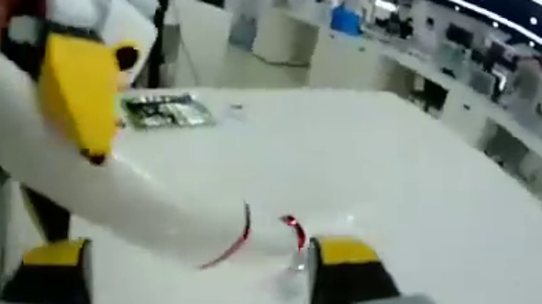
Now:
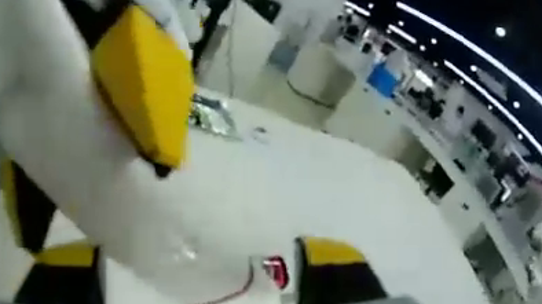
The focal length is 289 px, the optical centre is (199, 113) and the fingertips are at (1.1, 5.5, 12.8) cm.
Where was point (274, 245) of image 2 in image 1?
[282, 212]
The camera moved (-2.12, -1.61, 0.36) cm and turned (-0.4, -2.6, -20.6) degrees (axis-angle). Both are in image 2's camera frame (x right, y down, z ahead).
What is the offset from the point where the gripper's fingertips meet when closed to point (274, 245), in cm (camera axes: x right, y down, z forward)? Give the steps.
Match in image 1: (282, 212)
Lens distortion: too large to triangulate
Depth ≈ 31.7 cm
Right of the camera ≈ 9.1 cm
Down from the camera ≈ 16.1 cm
Offset = (right, down, depth) - fingertips = (9.1, 16.1, 31.7) - (1.1, 5.5, 12.8) = (8.0, 10.6, 18.9) cm
Would the fingertips close on that exact spot? no
